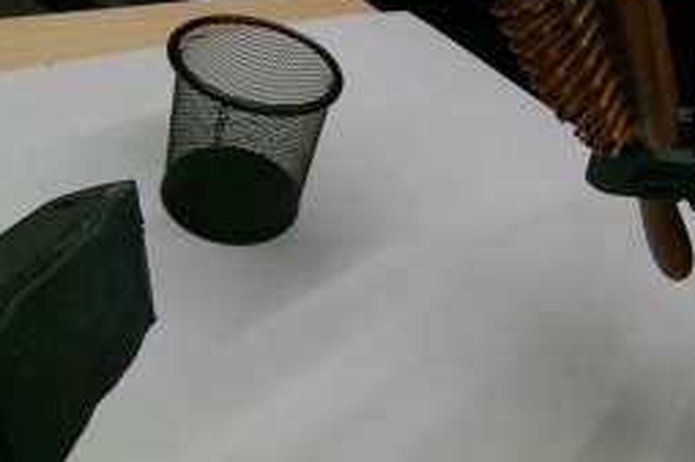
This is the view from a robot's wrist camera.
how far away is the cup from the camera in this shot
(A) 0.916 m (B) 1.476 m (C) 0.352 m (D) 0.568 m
C
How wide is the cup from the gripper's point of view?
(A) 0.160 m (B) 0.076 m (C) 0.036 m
B
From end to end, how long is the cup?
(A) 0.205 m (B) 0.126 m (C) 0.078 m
B
